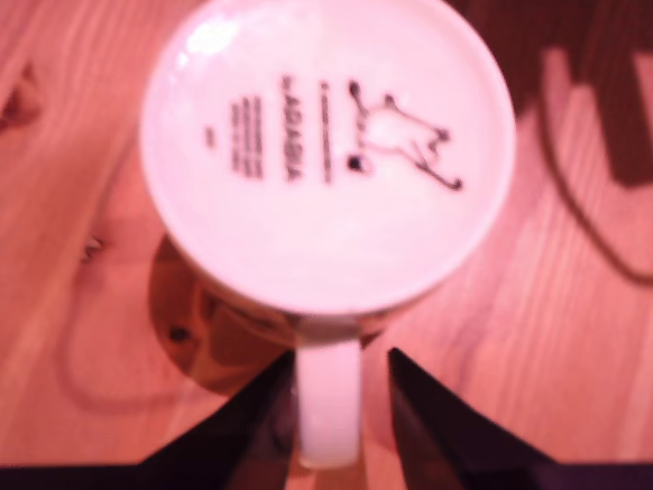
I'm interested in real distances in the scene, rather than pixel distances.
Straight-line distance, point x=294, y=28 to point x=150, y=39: 0.11 m.
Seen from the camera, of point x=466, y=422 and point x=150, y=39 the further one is point x=150, y=39.
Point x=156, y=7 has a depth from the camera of 0.19 m.
